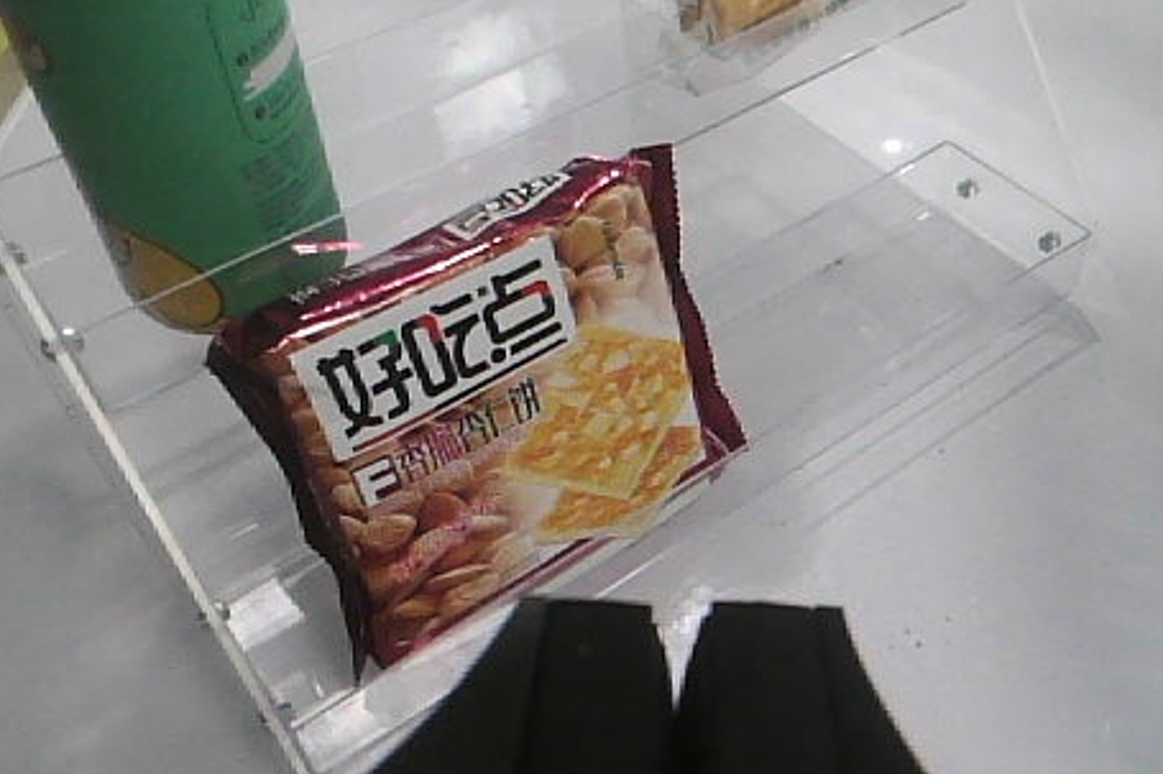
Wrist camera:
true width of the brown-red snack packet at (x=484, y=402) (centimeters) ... 14
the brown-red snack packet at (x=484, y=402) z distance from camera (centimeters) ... 36
